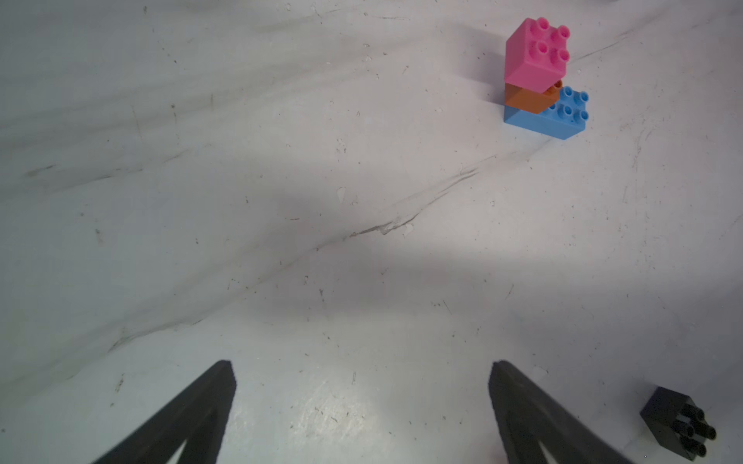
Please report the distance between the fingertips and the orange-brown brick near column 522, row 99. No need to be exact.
It's 21cm.
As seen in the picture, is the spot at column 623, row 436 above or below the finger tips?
The spot at column 623, row 436 appears below the finger tips in the picture.
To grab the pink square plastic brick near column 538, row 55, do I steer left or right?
Right, as far as I can tell.
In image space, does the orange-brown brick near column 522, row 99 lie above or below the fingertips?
In the picture, the orange-brown brick near column 522, row 99 is above the fingertips.
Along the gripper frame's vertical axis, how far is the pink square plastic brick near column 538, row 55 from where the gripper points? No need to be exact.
Move 11cm up.
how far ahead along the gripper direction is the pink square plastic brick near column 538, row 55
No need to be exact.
Something like 13cm.
